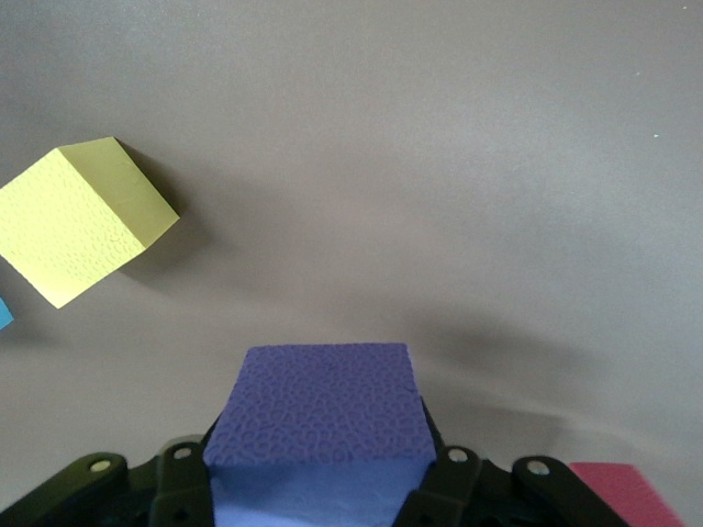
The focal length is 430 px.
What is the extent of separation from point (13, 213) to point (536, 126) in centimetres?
29.4

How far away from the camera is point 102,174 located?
21.7cm

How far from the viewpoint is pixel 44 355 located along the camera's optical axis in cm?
30.0

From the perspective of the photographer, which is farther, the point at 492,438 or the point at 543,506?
the point at 492,438

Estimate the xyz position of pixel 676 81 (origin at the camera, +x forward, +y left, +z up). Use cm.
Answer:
(26.6, -20.2, 11.7)

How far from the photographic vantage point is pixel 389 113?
259mm

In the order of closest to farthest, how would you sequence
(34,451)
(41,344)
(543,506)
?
1. (543,506)
2. (41,344)
3. (34,451)

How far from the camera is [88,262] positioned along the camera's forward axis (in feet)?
0.699

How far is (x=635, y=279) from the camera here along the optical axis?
0.318 m

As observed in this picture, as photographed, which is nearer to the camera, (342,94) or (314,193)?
(342,94)

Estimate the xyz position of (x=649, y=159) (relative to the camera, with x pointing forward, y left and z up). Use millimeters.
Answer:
(284, -198, 73)

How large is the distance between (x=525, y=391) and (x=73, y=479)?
1.078 ft

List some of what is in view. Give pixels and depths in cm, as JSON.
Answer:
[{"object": "purple block", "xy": [319, 423], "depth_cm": 11.6}]

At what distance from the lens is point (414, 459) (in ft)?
0.348

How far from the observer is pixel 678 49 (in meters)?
0.259

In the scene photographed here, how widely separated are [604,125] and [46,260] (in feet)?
1.094

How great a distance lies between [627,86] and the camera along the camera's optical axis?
0.867ft

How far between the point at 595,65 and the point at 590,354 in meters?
0.215
